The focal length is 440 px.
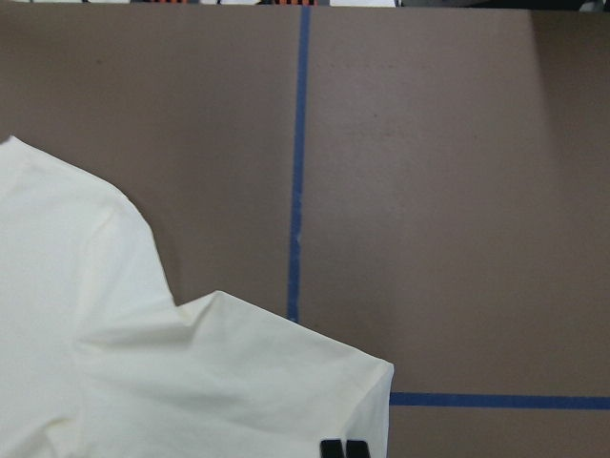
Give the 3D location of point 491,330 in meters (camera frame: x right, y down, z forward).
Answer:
(0.158, 0.088, 0.377)

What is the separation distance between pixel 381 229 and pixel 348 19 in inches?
9.44

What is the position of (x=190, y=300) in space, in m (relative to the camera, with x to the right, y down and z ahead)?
(-0.102, 0.064, 0.386)

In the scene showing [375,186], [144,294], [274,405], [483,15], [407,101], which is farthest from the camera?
[483,15]

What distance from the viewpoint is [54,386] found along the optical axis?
0.36 metres

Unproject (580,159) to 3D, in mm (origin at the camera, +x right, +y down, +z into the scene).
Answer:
(266, -66, 425)

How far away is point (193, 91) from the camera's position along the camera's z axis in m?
0.45

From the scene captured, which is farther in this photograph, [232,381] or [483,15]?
[483,15]

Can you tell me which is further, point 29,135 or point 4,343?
point 29,135

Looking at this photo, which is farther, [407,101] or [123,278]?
[407,101]

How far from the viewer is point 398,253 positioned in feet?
1.31

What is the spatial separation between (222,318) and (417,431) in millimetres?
185

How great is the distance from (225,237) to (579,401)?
33.0cm

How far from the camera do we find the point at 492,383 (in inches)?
14.35

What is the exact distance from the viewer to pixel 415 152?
429 millimetres

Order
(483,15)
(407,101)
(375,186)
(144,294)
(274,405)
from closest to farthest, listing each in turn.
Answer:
(274,405), (144,294), (375,186), (407,101), (483,15)

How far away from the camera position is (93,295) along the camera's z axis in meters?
0.38

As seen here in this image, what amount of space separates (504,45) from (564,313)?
28.1cm

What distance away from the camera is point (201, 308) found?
0.38 meters

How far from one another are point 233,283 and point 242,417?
0.11 metres

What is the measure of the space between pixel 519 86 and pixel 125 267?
1.395 feet

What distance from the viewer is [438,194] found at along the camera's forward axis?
1.364 feet

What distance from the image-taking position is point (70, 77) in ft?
1.51
